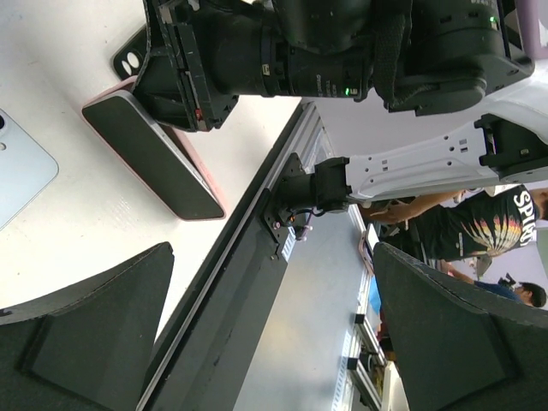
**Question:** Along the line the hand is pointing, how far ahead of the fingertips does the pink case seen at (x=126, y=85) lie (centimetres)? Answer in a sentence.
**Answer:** Along the gripper's pointing direction, the pink case seen at (x=126, y=85) lies ahead of the fingertips by 17.7 centimetres.

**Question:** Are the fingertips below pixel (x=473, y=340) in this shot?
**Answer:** No.

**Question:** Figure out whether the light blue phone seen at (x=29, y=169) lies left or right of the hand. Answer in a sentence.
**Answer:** For alignment with the light blue phone seen at (x=29, y=169), the direction of travel is left.

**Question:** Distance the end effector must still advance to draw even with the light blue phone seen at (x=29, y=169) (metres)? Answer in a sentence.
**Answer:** Along where the gripper points, the separation between its tips and the light blue phone seen at (x=29, y=169) is 0.110 metres.

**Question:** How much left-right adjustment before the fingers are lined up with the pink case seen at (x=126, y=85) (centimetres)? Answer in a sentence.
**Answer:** To line the gripper up with the pink case seen at (x=126, y=85), it needs to move 12.4 centimetres left.

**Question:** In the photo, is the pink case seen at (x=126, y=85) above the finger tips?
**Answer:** Yes.

